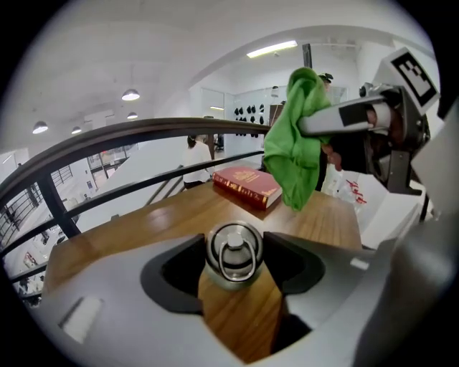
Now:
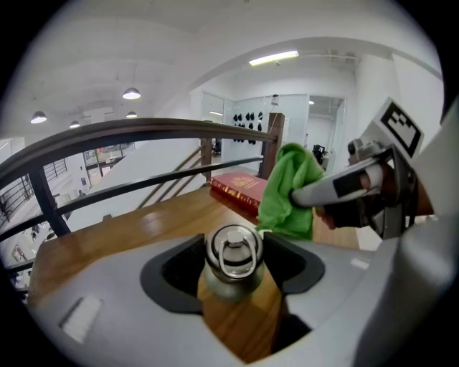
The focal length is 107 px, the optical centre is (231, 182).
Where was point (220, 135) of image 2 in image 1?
[222, 130]
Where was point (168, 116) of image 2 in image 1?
[168, 114]
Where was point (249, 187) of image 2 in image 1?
[251, 180]
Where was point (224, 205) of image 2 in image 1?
[227, 199]
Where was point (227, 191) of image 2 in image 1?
[229, 185]
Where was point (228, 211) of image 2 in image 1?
[230, 204]
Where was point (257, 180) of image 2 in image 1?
[258, 174]
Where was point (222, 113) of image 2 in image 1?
[223, 108]
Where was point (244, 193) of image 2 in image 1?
[245, 186]
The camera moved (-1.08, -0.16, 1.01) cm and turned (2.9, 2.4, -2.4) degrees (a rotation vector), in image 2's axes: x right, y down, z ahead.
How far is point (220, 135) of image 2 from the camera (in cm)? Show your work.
Same point in image 1: (222, 130)
Lens distortion: small
With the camera's turn undone = (222, 130) rotated by (-2.9, -2.4, 2.4) degrees = (220, 136)
Shift in y = 136 − 135 = 1 px, too small to triangulate
Depth by eye ≈ 54.0 cm
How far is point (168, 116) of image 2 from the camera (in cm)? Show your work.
Same point in image 1: (168, 114)
Lens distortion: too large to triangulate
Depth by eye ≈ 295.5 cm
